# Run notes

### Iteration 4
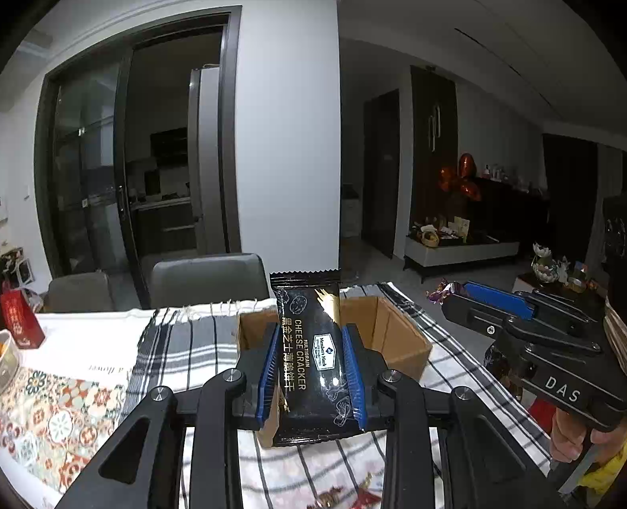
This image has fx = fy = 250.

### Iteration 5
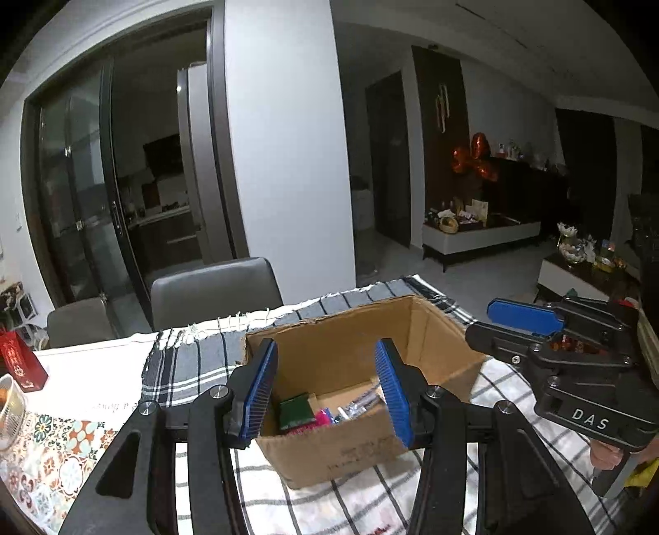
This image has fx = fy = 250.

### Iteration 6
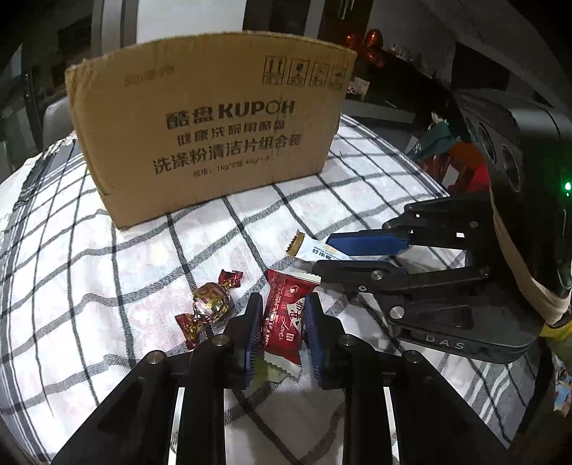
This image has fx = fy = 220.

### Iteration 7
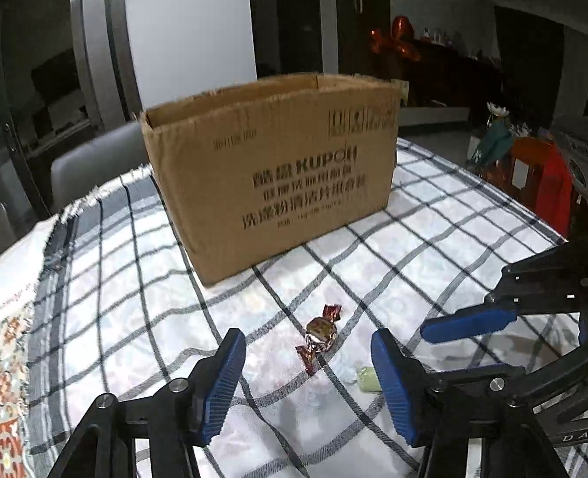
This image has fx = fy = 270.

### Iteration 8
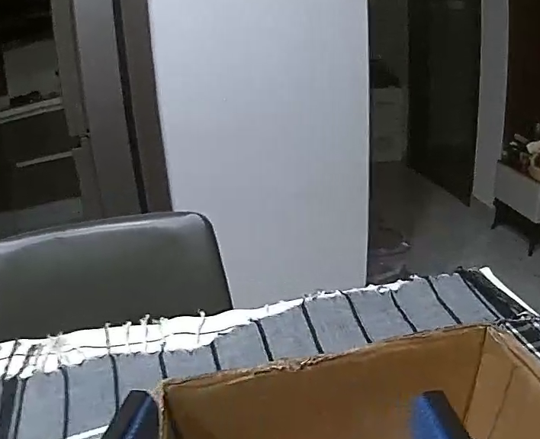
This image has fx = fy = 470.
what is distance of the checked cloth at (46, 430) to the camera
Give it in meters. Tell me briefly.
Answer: 0.412 m from the camera.
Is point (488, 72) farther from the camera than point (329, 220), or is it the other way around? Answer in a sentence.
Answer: Point (488, 72) sits farther back.
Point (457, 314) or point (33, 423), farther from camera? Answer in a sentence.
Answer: Point (457, 314) is further away.
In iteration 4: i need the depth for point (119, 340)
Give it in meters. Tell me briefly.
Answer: 0.445 m, roughly.
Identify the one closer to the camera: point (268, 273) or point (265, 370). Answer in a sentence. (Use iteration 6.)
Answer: Point (265, 370) sits closer.
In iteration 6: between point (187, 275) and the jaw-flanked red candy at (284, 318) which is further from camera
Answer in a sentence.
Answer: Point (187, 275) lies farther out.
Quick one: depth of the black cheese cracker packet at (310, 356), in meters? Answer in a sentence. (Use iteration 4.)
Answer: It's 0.109 m away.
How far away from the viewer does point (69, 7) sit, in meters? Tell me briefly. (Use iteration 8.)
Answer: 1.282 m.
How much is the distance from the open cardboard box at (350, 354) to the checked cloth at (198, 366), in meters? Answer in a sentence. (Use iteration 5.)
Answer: The distance is about 0.313 m.
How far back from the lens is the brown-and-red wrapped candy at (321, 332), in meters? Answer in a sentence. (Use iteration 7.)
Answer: Its depth is about 0.179 m.
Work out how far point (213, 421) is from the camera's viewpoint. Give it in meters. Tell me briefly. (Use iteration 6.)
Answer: 0.043 m from the camera.
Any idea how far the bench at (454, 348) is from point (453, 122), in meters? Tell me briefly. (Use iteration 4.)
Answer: About 2.750 m, straight-line.
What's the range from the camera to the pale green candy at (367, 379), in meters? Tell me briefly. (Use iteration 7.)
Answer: 0.156 m, roughly.
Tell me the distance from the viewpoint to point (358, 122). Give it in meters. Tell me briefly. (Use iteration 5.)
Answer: Roughly 2.997 m from the viewpoint.
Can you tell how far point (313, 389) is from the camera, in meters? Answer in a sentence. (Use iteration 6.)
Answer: The depth is 0.115 m.
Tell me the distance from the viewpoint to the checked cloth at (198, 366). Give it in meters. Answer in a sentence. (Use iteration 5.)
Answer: It's about 0.438 m away.
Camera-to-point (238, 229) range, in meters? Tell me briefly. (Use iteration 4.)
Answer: 1.337 m.
